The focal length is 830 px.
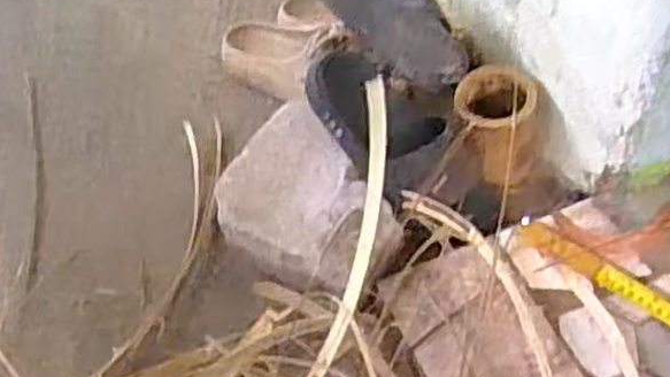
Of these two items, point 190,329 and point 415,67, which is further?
point 415,67

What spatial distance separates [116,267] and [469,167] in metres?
0.39

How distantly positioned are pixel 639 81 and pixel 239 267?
44.1 cm

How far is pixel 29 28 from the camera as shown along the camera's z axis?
3.609 feet

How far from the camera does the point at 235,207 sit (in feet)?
2.82

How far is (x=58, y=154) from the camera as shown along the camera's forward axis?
97.9cm

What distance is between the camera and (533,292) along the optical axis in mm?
818

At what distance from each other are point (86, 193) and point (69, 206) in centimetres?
2.5

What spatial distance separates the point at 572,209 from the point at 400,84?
245 mm

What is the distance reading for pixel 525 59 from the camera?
0.90 m

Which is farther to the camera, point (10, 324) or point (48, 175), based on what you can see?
point (48, 175)

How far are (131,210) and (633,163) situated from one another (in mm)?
533

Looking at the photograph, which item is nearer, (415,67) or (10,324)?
(10,324)

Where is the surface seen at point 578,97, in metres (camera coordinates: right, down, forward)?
(0.242, -0.091, 0.829)

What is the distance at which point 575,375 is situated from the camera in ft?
2.51

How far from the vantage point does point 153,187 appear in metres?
0.94

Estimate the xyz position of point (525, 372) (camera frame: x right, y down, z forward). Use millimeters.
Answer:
(178, 173, 777)

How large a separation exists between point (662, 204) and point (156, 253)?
0.52 metres

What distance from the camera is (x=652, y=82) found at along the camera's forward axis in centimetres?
71.4

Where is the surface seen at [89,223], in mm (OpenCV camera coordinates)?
(-276, 39, 919)

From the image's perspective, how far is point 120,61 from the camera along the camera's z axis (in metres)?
1.06
